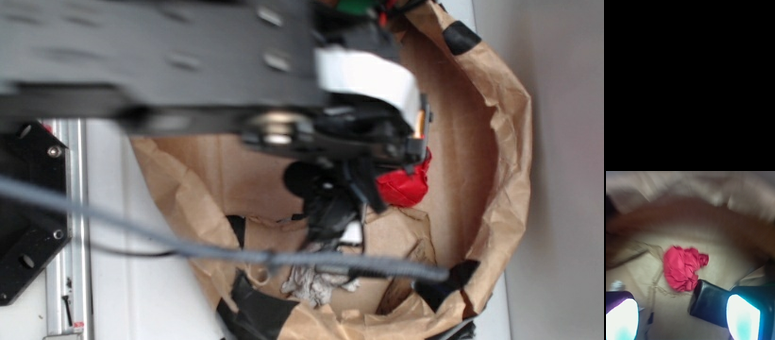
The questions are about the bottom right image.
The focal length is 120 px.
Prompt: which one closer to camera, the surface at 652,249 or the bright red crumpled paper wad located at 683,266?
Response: The bright red crumpled paper wad located at 683,266 is the nearer one.

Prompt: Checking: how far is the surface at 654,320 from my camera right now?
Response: Close to 13.3 centimetres.

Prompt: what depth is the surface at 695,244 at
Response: Approximately 16.5 centimetres.

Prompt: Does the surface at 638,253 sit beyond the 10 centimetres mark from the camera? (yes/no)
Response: Yes.

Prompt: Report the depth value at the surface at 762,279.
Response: Its depth is about 15.9 centimetres.

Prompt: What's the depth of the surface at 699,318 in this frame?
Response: The depth is 14.1 centimetres.

